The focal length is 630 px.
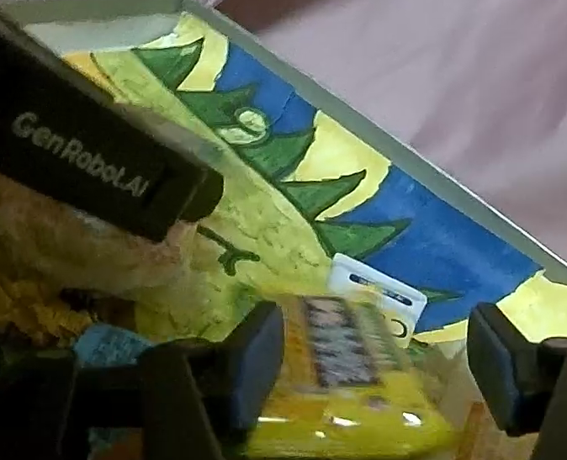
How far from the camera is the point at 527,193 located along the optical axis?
0.403 meters

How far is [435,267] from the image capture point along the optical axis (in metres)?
0.308

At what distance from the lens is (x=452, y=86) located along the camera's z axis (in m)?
0.420

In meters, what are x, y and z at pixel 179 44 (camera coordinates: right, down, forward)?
(-0.068, -0.115, 0.379)

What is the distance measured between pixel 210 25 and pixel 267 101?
0.068 metres

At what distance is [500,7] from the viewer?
393 millimetres

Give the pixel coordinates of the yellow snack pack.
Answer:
[360,389]

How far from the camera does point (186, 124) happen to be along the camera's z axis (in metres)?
0.332

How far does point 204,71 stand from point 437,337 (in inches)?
8.30

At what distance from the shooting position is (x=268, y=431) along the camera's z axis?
0.120 metres

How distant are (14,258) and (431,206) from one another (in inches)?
8.58

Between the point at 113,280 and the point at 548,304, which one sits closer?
the point at 113,280

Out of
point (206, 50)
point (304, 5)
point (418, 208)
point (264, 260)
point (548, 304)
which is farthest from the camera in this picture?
point (304, 5)

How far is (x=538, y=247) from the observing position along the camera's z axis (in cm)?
30.0

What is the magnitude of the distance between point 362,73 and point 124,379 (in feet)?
1.280

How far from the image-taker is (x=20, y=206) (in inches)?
6.97

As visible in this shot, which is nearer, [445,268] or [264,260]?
[264,260]

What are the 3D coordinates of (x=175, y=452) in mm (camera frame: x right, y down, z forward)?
(-13, 26, 69)
